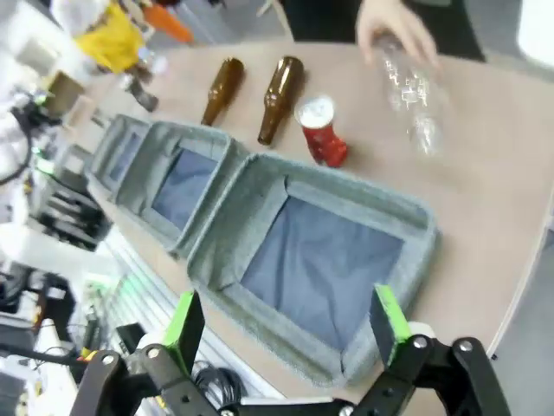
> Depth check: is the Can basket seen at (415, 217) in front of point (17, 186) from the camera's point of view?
yes
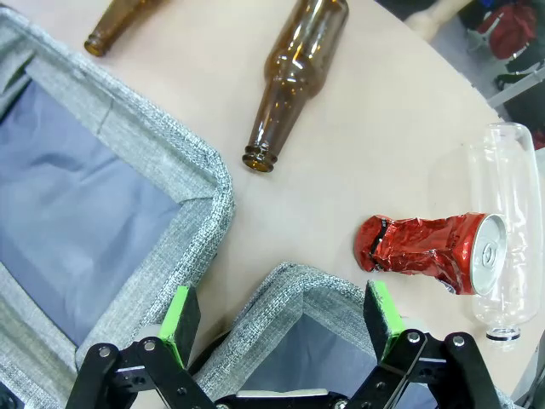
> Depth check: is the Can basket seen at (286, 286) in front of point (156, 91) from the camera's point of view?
yes
